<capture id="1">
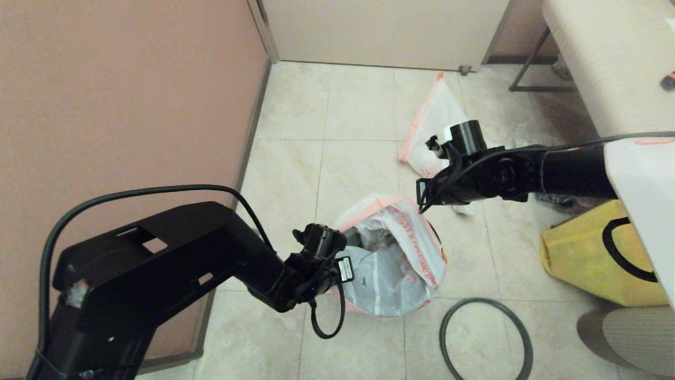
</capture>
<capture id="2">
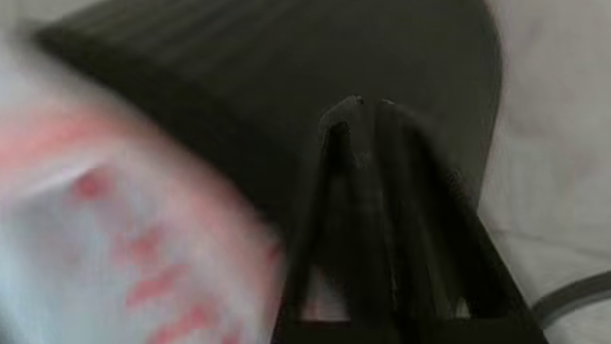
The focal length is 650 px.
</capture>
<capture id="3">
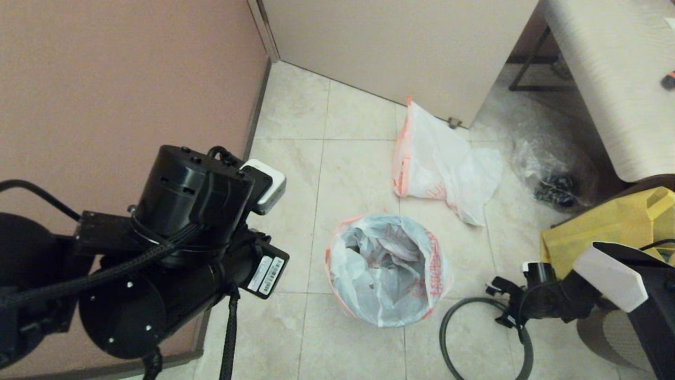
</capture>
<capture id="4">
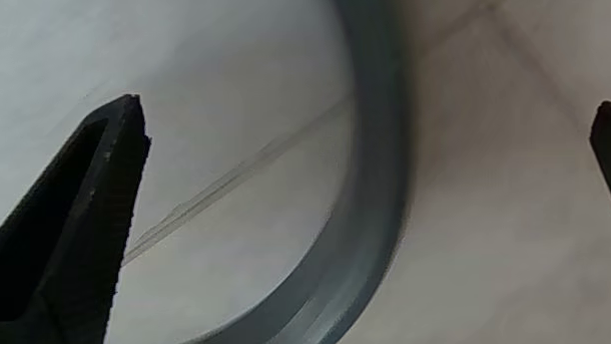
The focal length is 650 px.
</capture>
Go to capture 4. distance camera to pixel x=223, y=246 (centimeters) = 17.7
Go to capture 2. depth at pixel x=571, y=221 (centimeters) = 44.7
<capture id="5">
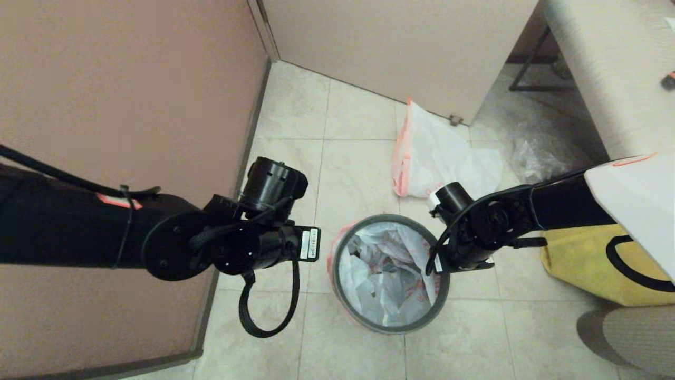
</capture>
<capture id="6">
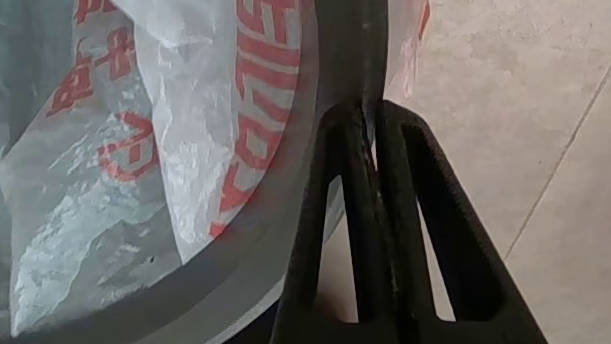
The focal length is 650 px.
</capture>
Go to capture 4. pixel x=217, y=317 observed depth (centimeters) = 19.9
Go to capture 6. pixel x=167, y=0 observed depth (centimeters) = 13.7
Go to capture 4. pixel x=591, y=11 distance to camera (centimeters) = 12.3
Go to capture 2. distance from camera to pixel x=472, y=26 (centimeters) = 40.0
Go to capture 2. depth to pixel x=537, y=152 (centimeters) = 42.9
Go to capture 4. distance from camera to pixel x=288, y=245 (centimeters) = 17.6
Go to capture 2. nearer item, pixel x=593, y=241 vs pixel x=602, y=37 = pixel x=602, y=37
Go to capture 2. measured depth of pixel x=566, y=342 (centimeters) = 49.3
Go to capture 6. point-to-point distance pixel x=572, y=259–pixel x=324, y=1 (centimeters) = 59.4
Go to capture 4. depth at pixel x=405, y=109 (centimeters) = 14.3
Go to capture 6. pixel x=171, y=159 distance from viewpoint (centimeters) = 15.7
